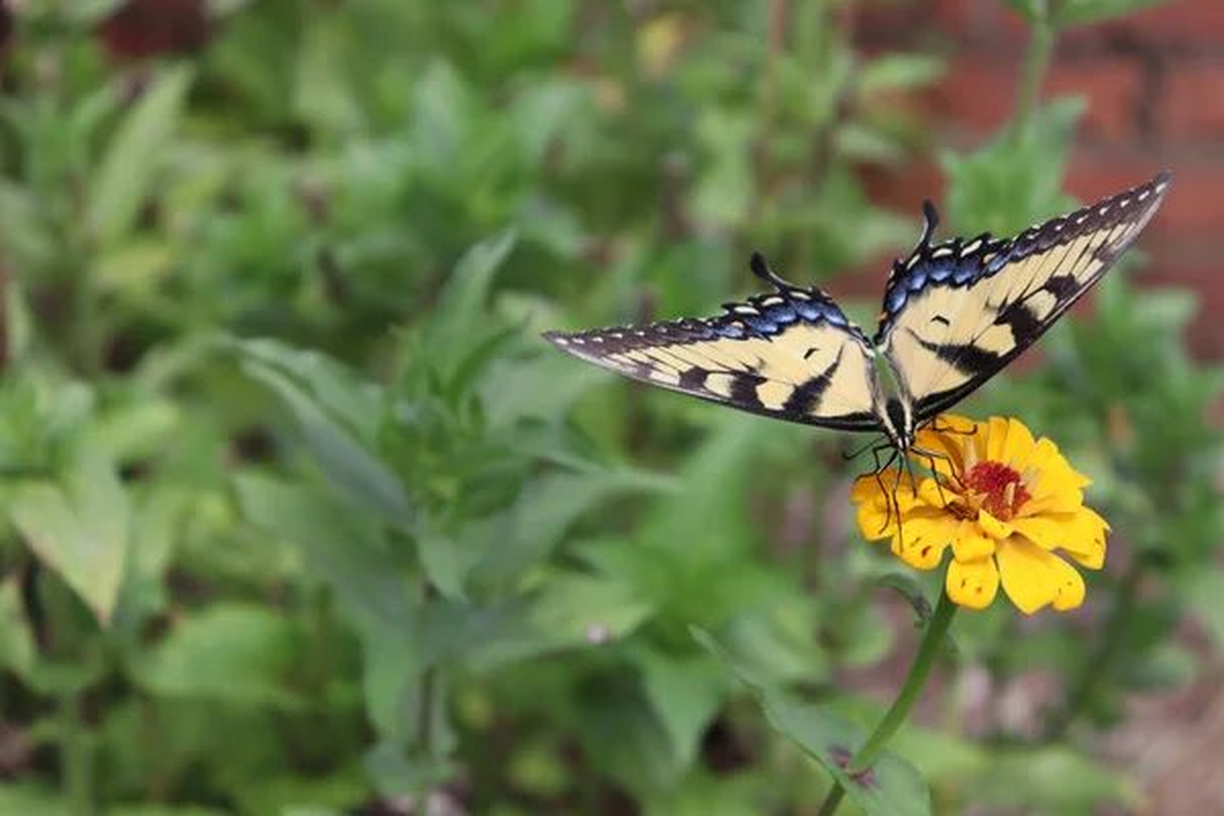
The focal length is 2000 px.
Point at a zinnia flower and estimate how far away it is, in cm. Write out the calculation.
Location: (990, 515)
Opposite edges: (868, 474), (1104, 555)
Apparent size = √((1104 − 868)² + (555 − 474)²) = 250 px
Real size ≈ 3.7 cm
Depth = focal length × real size ÷ apparent size = 2000 × 3.7 ÷ 250 = 29.6 cm
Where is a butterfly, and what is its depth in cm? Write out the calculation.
Location: (910, 337)
Opposite edges: (555, 343), (1167, 190)
Apparent size = √((1167 − 555)² + (343 − 190)²) = 631 px
Real size ≈ 9.9 cm
Depth = focal length × real size ÷ apparent size = 2000 × 9.9 ÷ 631 = 31.4 cm
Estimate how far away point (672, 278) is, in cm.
47.3
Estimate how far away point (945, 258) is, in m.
0.322
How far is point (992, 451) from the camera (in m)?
0.307
